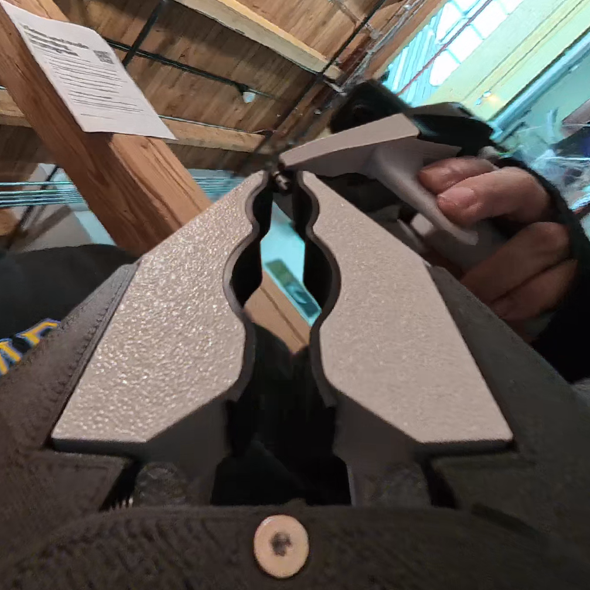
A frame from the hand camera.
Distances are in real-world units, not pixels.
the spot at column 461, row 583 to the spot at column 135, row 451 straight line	41 millimetres
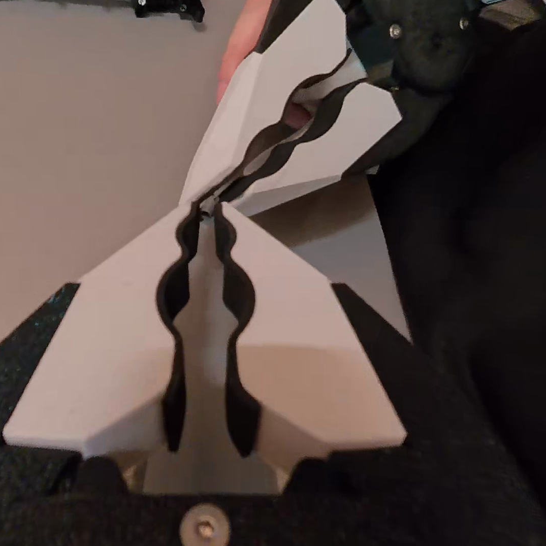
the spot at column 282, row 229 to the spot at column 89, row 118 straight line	132 millimetres
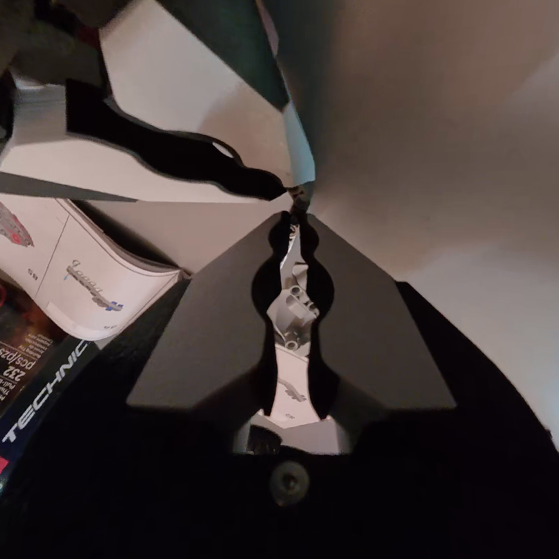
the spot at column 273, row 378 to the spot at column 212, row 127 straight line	65 millimetres
